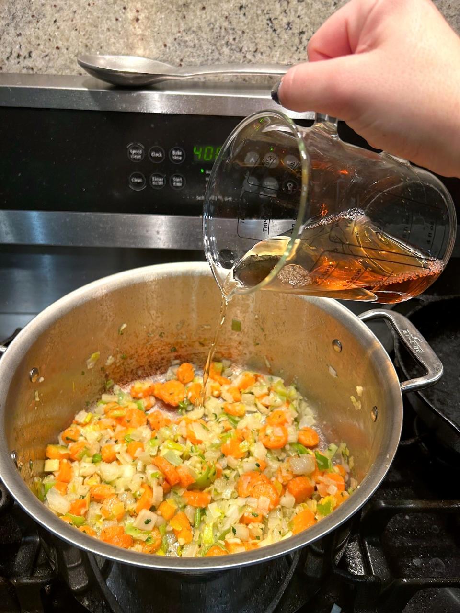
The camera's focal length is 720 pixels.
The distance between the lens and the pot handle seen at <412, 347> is 52 cm.
